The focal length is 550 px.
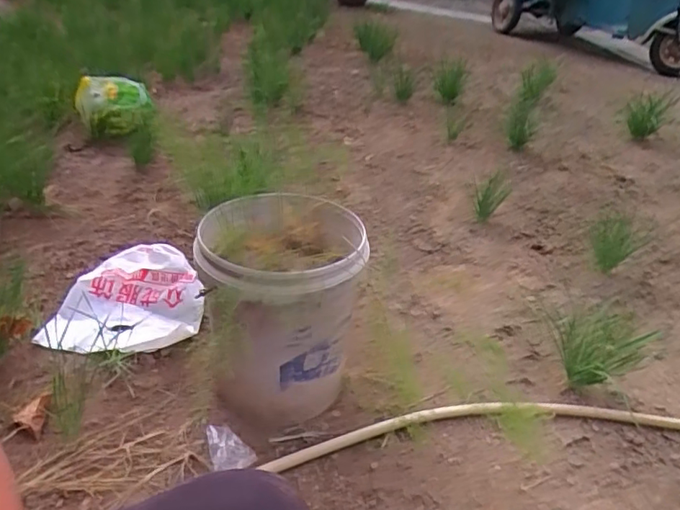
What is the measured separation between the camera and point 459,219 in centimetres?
171.4

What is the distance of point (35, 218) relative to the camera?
1.587 metres

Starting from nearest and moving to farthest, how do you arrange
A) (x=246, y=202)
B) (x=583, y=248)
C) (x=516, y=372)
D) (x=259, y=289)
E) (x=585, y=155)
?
(x=259, y=289) → (x=246, y=202) → (x=516, y=372) → (x=583, y=248) → (x=585, y=155)

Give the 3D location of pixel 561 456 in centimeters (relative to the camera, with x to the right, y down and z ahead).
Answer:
(40.9, 37.3, 102.4)

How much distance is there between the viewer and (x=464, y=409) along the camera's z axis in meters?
1.086

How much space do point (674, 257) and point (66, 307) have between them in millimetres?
1657

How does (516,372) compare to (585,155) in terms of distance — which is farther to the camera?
(585,155)

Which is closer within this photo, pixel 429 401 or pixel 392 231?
pixel 429 401

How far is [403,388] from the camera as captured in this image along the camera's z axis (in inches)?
44.40

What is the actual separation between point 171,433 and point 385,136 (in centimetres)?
166.6

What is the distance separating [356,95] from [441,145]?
0.691 meters

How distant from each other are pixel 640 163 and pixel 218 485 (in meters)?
2.309

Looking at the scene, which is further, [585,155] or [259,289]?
[585,155]

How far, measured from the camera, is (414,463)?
984mm

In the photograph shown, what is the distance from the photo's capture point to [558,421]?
1084 mm

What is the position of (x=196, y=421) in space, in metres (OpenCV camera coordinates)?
(-0.271, 0.313, 1.019)

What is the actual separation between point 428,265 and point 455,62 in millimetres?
1454

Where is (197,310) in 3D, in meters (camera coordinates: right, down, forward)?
(-0.326, 0.128, 1.236)

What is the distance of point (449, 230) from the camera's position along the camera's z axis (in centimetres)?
167.3

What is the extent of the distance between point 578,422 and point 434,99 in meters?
1.837

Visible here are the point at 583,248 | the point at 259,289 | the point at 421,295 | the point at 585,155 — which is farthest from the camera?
the point at 585,155

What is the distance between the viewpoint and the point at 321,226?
1.040m

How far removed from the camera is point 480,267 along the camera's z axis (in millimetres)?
1526
